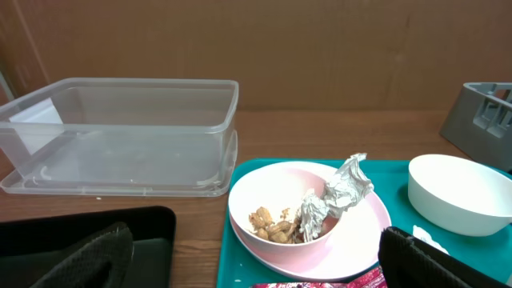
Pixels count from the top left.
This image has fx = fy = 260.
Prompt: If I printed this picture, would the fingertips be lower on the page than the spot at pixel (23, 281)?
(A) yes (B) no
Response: B

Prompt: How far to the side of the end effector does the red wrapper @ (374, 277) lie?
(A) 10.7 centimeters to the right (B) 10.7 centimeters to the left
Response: A

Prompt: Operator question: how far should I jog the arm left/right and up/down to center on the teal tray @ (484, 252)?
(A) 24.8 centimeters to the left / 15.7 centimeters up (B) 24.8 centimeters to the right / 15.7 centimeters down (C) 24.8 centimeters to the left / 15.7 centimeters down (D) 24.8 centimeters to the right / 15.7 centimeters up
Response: B

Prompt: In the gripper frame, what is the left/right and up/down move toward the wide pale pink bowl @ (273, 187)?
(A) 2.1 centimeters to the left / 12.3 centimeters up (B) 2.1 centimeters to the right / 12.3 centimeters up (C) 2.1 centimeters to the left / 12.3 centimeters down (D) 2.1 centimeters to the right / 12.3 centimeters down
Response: D

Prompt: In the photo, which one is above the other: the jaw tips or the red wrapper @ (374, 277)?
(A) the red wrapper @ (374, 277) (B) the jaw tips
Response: B

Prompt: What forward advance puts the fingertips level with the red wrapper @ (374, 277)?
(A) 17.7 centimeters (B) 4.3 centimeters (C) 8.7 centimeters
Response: C

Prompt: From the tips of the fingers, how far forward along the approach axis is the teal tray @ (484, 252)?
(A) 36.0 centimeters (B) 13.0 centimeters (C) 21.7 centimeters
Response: B

